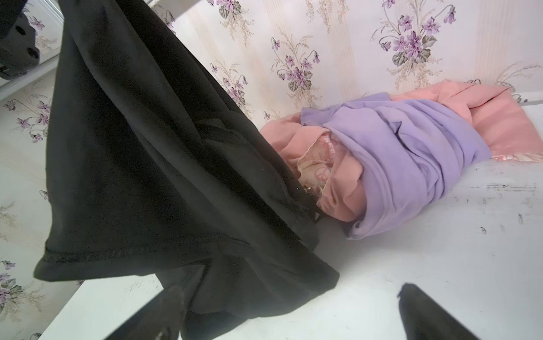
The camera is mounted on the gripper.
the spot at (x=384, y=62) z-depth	41 cm
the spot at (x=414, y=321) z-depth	8 cm
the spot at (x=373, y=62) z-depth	42 cm
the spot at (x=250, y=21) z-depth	49 cm
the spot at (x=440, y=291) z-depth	24 cm
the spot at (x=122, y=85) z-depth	16 cm
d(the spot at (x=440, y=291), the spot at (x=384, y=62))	37 cm
